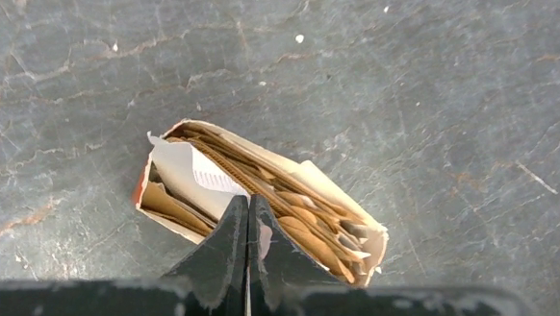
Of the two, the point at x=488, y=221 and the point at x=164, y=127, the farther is the point at x=488, y=221.
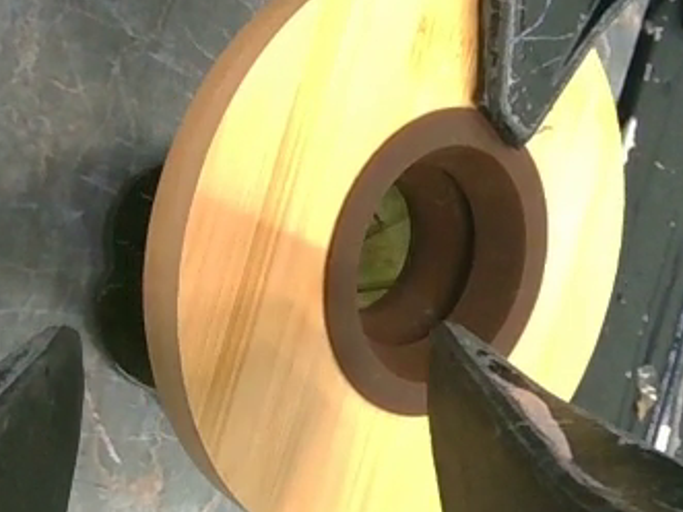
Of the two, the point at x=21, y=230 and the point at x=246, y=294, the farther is the point at x=21, y=230.
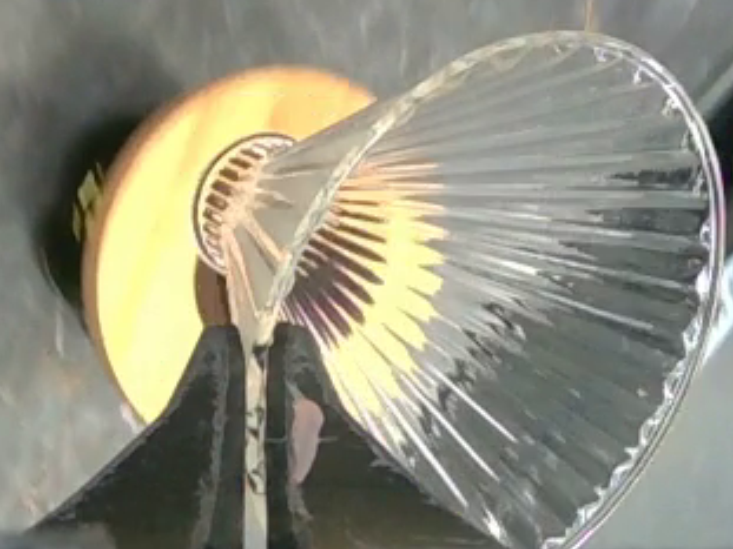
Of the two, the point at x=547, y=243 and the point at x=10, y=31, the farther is the point at x=10, y=31.
